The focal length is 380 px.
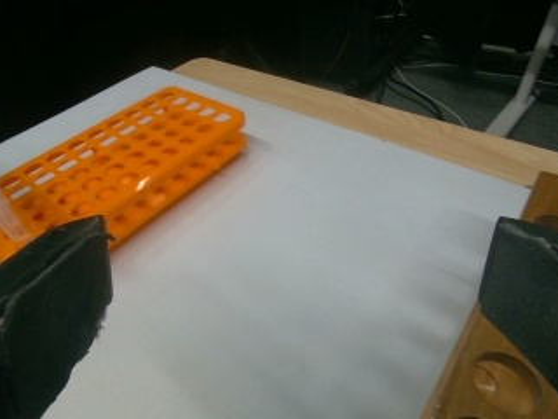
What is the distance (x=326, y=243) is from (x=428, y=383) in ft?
0.39

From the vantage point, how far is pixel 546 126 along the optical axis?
4.756ft

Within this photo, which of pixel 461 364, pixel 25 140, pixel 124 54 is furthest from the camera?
pixel 124 54

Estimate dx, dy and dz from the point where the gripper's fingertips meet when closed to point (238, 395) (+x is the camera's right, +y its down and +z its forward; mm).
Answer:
(-27, 106, 114)

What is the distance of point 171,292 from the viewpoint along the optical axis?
0.28 metres

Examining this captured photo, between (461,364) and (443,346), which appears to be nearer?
(461,364)

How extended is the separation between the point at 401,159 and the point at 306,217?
0.395 feet

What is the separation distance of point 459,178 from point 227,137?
0.21 metres

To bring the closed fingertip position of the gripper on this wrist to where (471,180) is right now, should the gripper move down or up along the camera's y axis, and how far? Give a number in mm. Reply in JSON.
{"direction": "up", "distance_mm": 32}

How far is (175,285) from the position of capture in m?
0.29

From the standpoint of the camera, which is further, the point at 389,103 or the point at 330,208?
the point at 389,103

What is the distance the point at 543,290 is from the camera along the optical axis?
7.2 cm

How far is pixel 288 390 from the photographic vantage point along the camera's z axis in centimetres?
22.7

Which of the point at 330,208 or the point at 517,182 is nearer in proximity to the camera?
the point at 330,208

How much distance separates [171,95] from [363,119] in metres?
0.23

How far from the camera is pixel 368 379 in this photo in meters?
0.23

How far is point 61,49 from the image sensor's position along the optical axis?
104.8cm

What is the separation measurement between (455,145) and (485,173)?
1.99 inches

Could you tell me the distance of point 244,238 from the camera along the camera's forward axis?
317mm

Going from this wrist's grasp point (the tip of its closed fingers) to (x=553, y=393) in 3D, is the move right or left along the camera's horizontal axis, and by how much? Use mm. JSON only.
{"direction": "right", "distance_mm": 95}

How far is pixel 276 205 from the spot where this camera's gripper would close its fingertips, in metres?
0.23

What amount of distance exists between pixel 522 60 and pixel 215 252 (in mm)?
2057

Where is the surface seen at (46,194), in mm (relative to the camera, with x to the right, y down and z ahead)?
(-193, -12, 301)

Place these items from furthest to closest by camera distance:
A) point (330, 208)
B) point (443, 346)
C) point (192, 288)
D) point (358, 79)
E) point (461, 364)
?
1. point (358, 79)
2. point (330, 208)
3. point (192, 288)
4. point (443, 346)
5. point (461, 364)

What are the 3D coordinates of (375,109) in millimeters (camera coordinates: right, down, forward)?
(121, -127, 486)

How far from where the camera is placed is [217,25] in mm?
1555

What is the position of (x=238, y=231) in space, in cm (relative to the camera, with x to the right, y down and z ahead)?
(-3.6, 1.9, 32.4)
